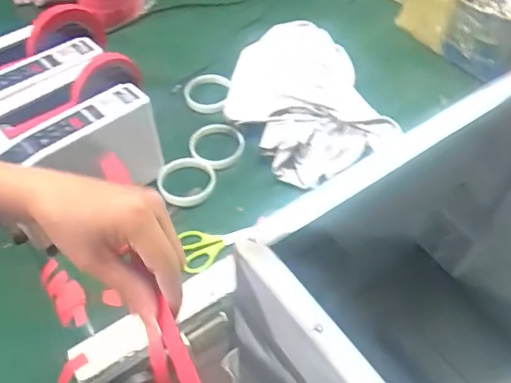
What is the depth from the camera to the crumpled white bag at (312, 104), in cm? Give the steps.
Edge pixels: (255, 41), (346, 168)
True span across the view: about 26.6 cm
Apparent span = sqrt((346 - 255)^2 + (168 - 41)^2) = 156 px
Focal length: about 480 px
Depth = focal length * true span / apparent span = 480 * 26.6 / 156 = 81.8 cm
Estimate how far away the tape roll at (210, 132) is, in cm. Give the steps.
Edge pixels: (188, 147), (244, 147)
True span across the view: about 9.0 cm
Apparent span = 244 - 188 = 56 px
Depth = focal length * true span / apparent span = 480 * 9.0 / 56 = 77.1 cm
